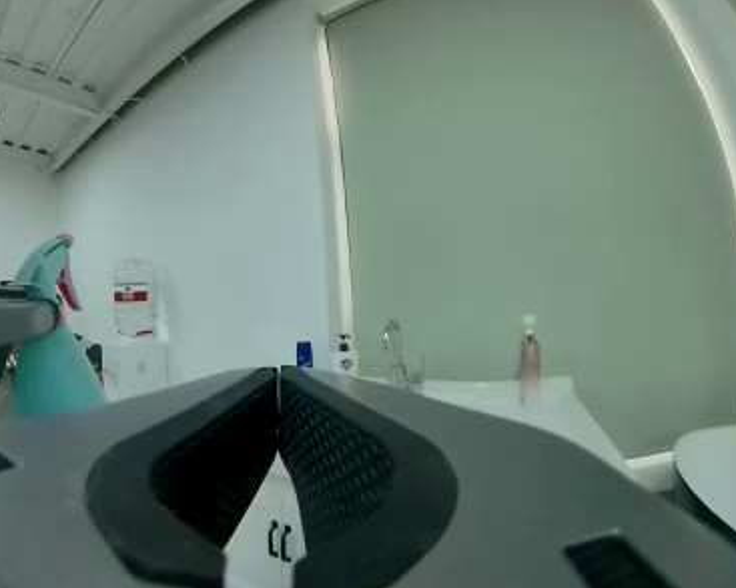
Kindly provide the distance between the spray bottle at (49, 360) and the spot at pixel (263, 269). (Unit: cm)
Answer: 114cm.
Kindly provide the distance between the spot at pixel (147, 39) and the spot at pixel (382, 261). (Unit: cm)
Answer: 226cm.
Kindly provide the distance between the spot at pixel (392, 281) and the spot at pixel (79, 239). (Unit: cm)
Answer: 324cm.
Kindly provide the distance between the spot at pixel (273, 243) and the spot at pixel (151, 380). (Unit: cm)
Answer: 111cm.
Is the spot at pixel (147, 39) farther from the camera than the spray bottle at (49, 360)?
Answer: Yes.
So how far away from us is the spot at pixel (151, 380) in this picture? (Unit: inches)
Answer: 57in.
